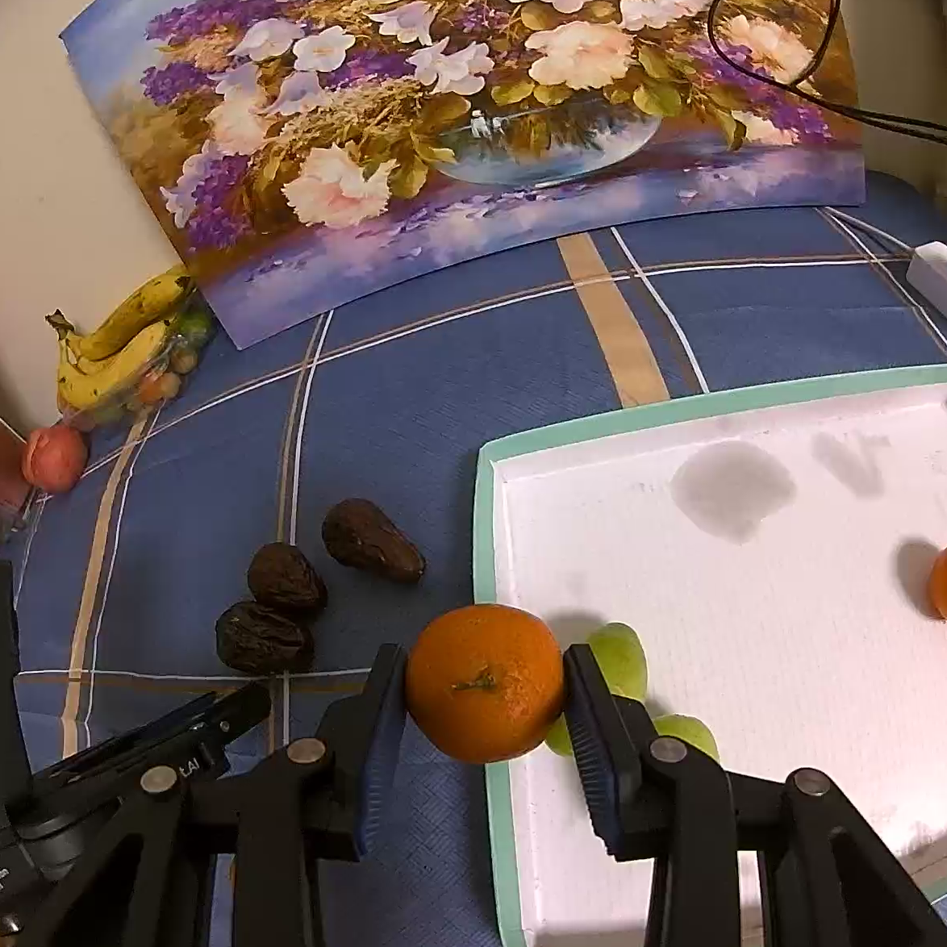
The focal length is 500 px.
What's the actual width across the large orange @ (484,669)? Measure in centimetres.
3.6 cm.
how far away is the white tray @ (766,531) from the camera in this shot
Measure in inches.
7.6 in.
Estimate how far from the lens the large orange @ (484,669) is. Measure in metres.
0.105 m.
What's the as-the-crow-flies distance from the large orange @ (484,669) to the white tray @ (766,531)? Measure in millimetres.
157 mm.
